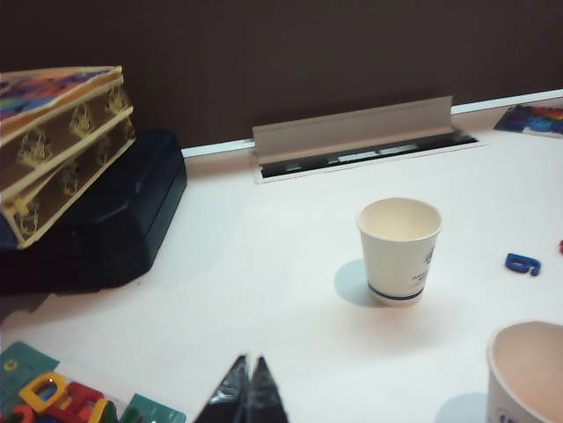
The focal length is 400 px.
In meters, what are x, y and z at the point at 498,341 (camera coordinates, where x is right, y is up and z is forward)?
(0.125, -0.077, 0.239)

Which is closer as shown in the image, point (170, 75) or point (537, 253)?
point (537, 253)

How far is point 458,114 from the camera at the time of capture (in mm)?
797

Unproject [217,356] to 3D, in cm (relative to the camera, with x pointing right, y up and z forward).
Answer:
(-6.2, -12.6, 35.0)

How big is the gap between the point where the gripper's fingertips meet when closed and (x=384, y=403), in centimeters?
24.2

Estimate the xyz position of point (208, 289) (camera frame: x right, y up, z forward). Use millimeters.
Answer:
(-85, -82, 426)

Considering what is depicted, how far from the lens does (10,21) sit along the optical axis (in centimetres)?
57.4

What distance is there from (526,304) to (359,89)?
0.479 metres

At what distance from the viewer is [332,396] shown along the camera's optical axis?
0.308 m

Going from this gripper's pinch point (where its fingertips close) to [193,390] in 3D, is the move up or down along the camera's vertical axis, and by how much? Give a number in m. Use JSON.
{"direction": "down", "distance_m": 0.105}

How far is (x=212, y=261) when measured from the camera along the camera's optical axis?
1.533 feet

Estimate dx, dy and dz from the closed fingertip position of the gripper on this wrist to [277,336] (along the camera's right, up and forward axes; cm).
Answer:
(-0.1, -7.4, 26.7)

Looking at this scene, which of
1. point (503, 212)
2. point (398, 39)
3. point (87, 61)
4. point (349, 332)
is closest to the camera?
point (349, 332)

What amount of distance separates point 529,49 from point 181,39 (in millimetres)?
627

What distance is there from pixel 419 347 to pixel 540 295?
13.5cm

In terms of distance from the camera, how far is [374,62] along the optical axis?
0.703m

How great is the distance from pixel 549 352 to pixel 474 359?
8.3 centimetres

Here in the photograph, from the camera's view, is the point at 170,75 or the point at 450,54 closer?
the point at 170,75

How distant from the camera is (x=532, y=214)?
486 mm

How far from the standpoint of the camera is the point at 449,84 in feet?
2.465

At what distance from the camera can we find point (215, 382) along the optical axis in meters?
0.328

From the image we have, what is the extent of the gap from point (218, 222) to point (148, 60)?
0.301 metres

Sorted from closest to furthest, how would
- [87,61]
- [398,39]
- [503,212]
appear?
[503,212], [87,61], [398,39]

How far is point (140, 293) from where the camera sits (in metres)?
0.431

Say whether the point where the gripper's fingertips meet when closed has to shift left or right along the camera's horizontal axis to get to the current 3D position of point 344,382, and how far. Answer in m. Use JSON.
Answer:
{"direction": "right", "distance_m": 0.053}

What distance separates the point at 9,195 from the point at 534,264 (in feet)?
1.629

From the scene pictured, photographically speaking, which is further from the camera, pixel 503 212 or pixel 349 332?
pixel 503 212
